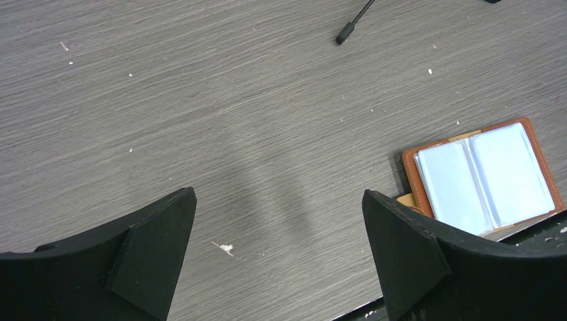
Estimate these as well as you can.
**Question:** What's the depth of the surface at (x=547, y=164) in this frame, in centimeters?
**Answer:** 30 cm, roughly.

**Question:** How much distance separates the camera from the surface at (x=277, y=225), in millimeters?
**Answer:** Roughly 272 mm from the viewpoint.

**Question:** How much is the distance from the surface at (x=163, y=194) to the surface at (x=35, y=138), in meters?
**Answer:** Straight line: 0.13 m.

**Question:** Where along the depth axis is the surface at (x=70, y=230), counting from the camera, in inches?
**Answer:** Estimated at 10 in.

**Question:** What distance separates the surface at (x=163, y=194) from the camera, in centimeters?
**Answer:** Maybe 27 cm.

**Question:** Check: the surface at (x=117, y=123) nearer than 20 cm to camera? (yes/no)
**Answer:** No

